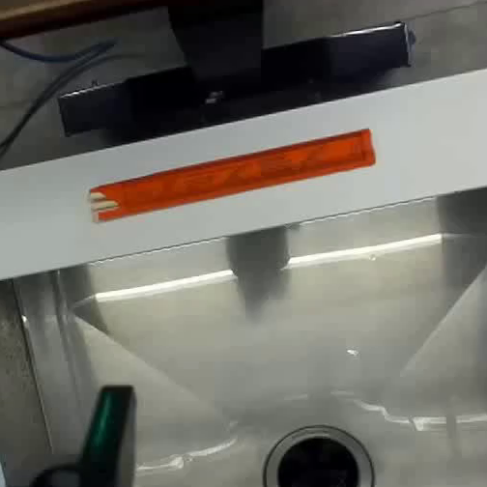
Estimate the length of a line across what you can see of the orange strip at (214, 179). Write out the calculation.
Physical span ≈ 22.3 cm
Edge pixels: (91, 205), (373, 146)
Span in pixels = √((373 − 91)² + (205 − 146)²) = 288 px
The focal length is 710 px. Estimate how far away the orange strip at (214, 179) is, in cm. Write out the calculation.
Distance = focal length × physical span / span in pixels = 710 × 22.3 / 288 = 55.0 cm
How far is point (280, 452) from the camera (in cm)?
76.2
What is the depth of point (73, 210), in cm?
56.7
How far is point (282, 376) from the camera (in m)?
0.748
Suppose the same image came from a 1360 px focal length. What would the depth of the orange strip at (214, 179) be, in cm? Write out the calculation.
Distance = focal length × physical span / span in pixels = 1360 × 22.3 / 288 = 105.3 cm
